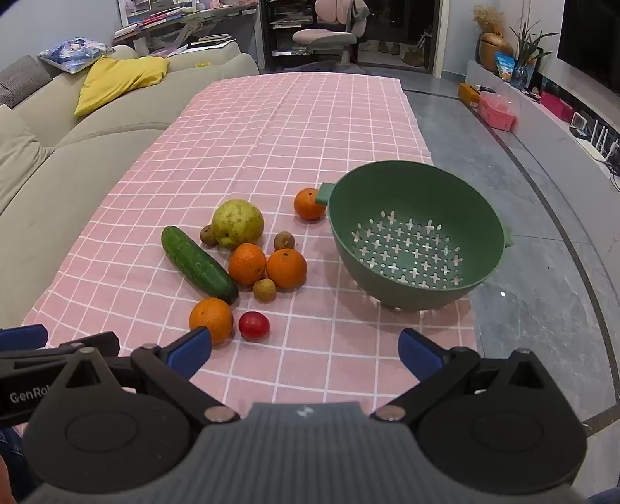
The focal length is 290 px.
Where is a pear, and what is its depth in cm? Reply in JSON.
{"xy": [237, 223], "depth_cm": 32.5}
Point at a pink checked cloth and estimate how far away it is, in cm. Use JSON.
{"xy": [261, 138], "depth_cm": 55.4}
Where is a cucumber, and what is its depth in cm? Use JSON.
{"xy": [203, 271], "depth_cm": 30.7}
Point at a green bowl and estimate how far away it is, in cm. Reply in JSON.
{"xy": [416, 237], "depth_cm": 37.2}
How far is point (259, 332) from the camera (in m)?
0.282
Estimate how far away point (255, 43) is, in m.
2.140
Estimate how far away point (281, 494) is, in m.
0.035
